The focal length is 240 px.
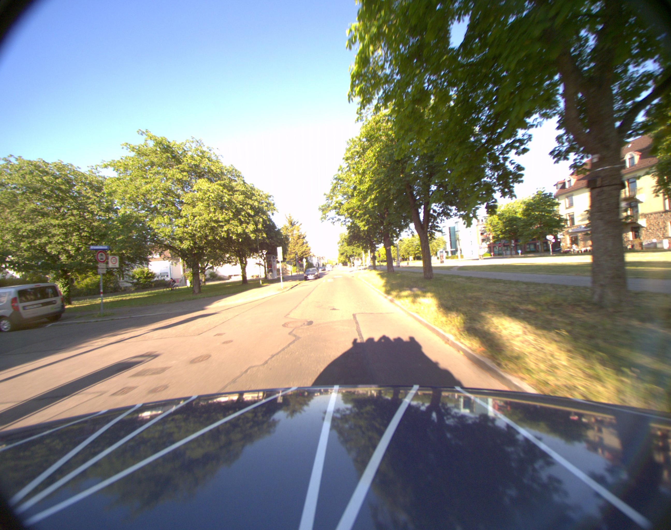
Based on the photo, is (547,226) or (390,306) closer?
(390,306)

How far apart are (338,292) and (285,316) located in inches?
261

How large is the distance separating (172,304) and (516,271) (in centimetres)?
2173

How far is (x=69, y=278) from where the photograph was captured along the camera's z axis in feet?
61.3

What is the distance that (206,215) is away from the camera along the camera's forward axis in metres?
13.9

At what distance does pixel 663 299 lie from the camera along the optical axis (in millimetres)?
5411

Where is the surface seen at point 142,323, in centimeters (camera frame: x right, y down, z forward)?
(-779, 224, 943)

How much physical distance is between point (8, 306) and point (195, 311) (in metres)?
6.69

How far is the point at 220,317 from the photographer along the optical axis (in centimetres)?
897

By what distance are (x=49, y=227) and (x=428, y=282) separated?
25353mm

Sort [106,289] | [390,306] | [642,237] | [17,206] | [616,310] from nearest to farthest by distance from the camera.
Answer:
1. [616,310]
2. [390,306]
3. [17,206]
4. [106,289]
5. [642,237]

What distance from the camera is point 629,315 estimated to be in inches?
169

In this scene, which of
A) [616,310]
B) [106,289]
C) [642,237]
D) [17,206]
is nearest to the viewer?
[616,310]

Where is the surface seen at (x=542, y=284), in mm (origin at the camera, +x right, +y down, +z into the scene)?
(7742, 629, 8865)

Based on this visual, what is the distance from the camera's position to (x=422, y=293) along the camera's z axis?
34.5 feet

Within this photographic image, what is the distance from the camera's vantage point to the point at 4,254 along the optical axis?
13275 mm

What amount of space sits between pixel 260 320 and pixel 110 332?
5.27 meters

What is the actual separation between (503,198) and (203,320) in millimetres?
10992

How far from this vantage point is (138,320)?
10.6 metres

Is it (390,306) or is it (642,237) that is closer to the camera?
(390,306)

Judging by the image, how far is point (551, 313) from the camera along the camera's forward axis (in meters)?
5.37

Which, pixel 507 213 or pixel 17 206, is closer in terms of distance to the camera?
pixel 17 206

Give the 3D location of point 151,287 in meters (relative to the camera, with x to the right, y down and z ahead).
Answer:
(-29.61, 3.11, 37.59)
